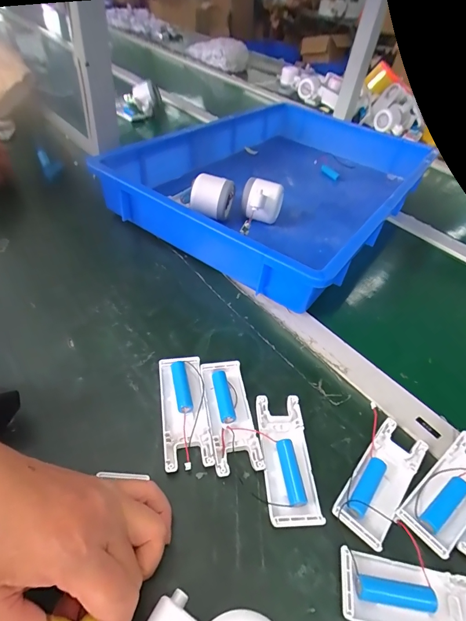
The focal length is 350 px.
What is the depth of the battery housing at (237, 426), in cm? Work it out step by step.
Edge pixels: (211, 363), (228, 475)
Actual size: about 10.2 cm
Apparent size = sqrt((228 - 211)^2 + (475 - 363)^2) = 113 px
Depth = focal length * actual size / apparent size = 350 * 10.2 / 113 = 31.6 cm
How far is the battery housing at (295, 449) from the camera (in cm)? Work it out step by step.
Edge pixels: (265, 395), (287, 528)
Actual size: about 11.2 cm
Apparent size = sqrt((287 - 265)^2 + (528 - 395)^2) = 135 px
Depth = focal length * actual size / apparent size = 350 * 11.2 / 135 = 29.0 cm
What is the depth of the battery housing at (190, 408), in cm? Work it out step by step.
Edge pixels: (173, 359), (190, 469)
Actual size: about 9.9 cm
Apparent size = sqrt((190 - 173)^2 + (469 - 359)^2) = 111 px
Depth = focal length * actual size / apparent size = 350 * 9.9 / 111 = 31.2 cm
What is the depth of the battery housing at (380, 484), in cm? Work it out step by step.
Edge pixels: (419, 439), (360, 539)
Actual size: about 9.4 cm
Apparent size = sqrt((419 - 360)^2 + (539 - 439)^2) = 116 px
Depth = focal length * actual size / apparent size = 350 * 9.4 / 116 = 28.4 cm
